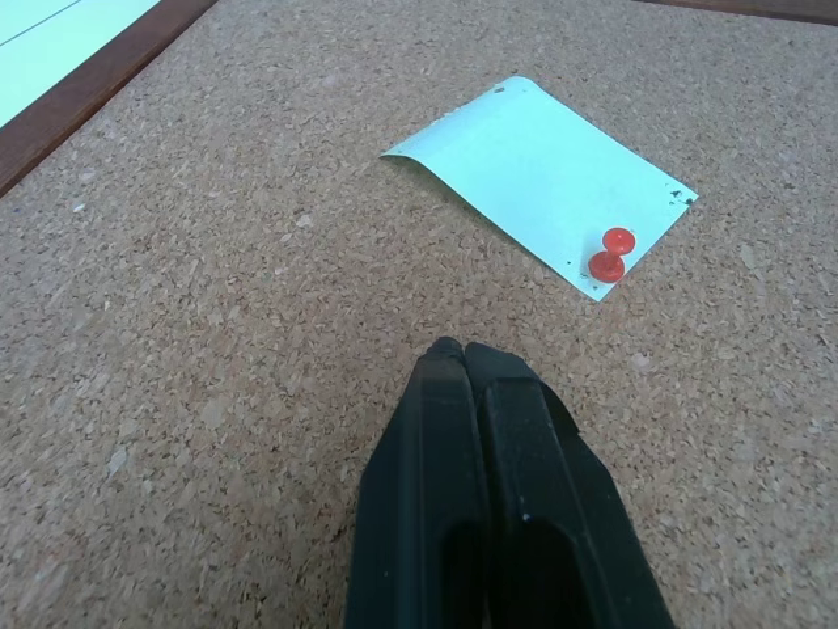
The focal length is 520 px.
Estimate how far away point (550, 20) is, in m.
0.198
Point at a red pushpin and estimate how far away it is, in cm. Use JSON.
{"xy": [612, 256], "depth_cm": 11.7}
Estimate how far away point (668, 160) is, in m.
0.149
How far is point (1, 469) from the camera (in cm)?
9.2
